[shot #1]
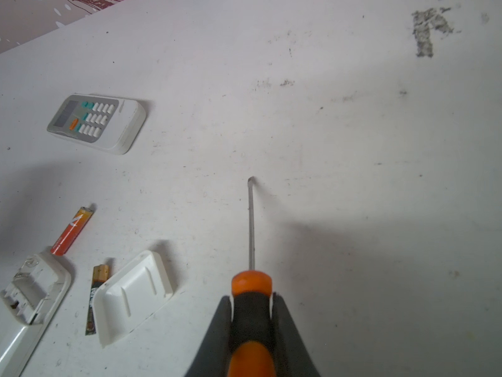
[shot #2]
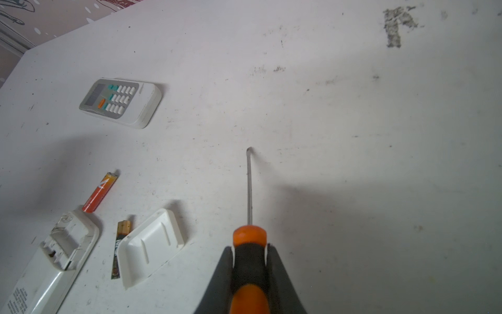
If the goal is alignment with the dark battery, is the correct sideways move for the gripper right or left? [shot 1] left
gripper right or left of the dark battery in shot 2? right
